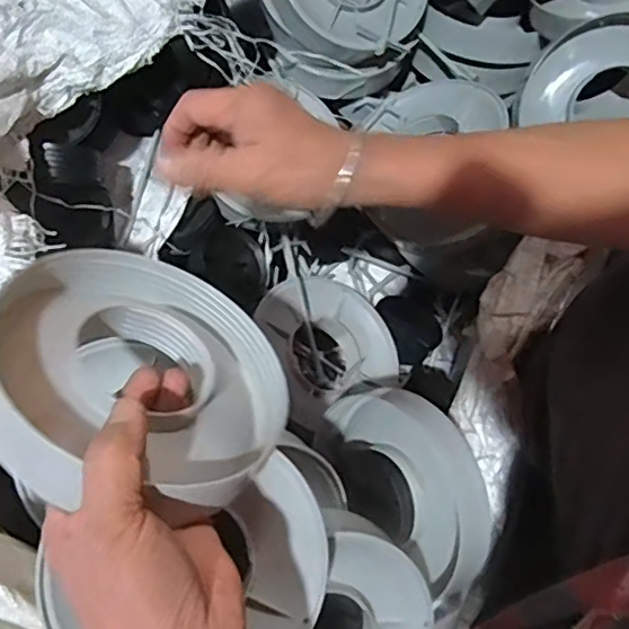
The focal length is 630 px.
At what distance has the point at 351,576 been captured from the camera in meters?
0.434

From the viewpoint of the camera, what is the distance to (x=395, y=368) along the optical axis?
2.070ft

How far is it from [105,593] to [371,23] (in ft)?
1.754

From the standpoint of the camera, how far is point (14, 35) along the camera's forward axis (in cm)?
43.1

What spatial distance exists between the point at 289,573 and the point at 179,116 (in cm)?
27.0

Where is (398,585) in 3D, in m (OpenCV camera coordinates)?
(0.055, 0.180, 0.439)

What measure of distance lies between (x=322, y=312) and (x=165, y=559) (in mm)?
409

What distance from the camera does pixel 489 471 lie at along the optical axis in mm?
523

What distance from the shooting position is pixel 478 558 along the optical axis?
476 millimetres

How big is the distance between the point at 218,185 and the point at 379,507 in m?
0.287

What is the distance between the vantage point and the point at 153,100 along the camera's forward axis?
1.736 feet

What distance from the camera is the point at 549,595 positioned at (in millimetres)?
410

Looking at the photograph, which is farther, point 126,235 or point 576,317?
point 126,235

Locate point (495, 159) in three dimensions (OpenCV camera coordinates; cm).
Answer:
(9.7, -8.5, 34.5)

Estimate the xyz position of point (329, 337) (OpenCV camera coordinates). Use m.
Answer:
(0.014, 0.023, 0.647)

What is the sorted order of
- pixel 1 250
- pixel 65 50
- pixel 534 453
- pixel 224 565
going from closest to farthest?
pixel 224 565 < pixel 1 250 < pixel 65 50 < pixel 534 453

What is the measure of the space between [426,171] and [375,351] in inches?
12.03

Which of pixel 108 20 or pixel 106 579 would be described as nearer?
pixel 106 579

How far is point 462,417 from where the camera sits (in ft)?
1.766

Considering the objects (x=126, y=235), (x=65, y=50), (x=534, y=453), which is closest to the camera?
(x=65, y=50)

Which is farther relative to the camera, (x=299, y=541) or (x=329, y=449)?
(x=329, y=449)

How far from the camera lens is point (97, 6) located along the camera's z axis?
457 millimetres

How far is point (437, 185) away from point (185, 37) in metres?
0.260
